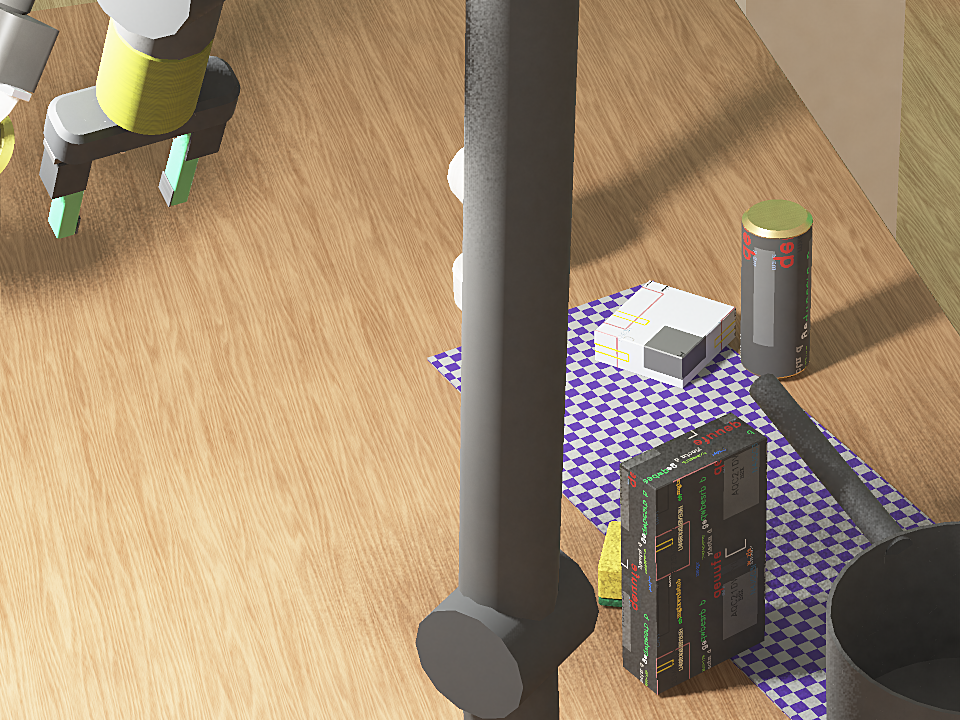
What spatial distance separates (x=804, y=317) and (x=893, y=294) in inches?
5.90

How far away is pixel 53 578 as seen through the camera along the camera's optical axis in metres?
2.31

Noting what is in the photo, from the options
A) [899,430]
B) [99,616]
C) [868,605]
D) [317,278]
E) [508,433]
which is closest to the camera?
[508,433]

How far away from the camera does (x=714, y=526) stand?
212.9 cm

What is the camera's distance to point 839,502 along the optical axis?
2.16 m

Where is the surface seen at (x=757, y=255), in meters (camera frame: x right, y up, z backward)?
(0.207, 0.078, -2.417)

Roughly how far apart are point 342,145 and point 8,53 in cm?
58.8

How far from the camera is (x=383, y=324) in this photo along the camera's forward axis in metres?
2.57

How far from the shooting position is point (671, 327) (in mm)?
2491

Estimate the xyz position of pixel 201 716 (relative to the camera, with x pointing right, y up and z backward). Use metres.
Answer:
(-0.187, -0.240, -2.177)

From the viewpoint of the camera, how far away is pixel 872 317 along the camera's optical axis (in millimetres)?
2549

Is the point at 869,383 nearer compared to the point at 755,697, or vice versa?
the point at 755,697

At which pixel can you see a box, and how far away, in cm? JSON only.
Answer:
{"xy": [665, 334], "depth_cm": 248.3}

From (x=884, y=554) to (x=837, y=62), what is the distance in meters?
1.56

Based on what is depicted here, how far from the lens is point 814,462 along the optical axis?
2.18 meters

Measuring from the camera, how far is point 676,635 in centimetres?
215.6

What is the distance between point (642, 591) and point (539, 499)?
0.25 m

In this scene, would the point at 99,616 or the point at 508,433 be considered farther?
the point at 99,616
